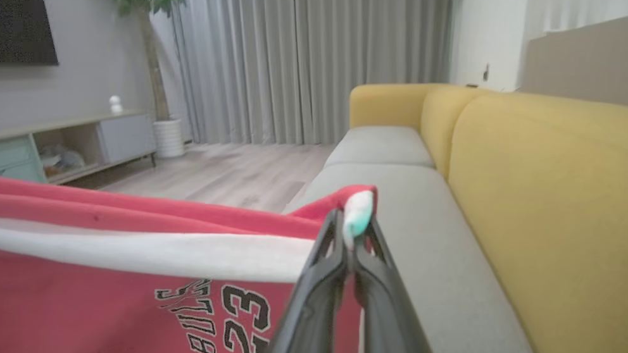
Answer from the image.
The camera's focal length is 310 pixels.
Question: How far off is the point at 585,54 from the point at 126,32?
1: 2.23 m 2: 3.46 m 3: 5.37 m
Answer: 2

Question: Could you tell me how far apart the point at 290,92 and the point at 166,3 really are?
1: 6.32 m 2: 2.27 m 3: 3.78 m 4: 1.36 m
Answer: 4

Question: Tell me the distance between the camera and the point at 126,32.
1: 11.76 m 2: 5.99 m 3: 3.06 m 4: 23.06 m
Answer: 3

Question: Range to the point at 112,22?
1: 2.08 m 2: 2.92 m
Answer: 2

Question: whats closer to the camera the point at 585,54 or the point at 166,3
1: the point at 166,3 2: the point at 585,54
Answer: 2

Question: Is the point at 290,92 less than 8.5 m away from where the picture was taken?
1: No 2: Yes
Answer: 2

